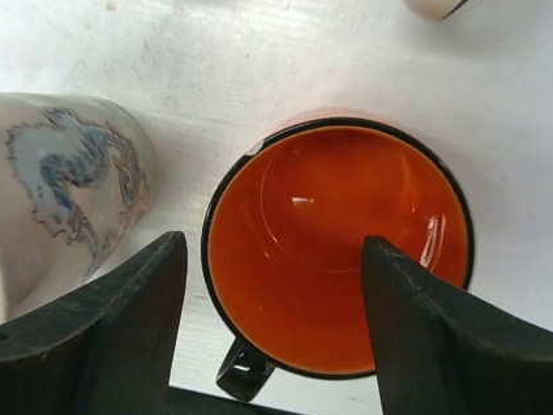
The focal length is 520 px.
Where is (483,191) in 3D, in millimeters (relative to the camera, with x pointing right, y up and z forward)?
(97, 8, 238)

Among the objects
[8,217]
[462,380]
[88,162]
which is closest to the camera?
[462,380]

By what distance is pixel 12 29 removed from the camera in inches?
9.56

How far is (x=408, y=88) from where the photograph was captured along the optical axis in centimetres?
22.9

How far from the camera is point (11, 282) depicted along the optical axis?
0.125 meters

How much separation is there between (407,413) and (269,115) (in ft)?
0.546

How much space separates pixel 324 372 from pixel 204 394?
5.25 inches

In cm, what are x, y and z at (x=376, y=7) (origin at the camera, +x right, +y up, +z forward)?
(4.4, 8.9, 22.2)

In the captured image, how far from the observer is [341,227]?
0.245m

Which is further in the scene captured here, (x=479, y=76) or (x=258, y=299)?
(x=479, y=76)

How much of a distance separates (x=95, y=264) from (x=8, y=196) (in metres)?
0.060

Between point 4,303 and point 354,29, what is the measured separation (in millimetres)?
175

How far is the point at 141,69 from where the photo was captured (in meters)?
0.241

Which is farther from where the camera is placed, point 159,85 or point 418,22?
point 159,85

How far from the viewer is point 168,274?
125 millimetres

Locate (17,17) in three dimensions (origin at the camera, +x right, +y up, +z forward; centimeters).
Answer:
(-12.4, 9.1, 24.1)

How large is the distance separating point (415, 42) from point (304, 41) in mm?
49

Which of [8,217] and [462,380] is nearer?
[462,380]

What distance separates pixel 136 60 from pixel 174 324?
0.151 meters

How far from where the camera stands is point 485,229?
0.243 m

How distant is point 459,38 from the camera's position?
0.726ft

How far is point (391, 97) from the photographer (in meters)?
0.231

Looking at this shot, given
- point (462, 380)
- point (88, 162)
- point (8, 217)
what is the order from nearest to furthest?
point (462, 380) → point (8, 217) → point (88, 162)
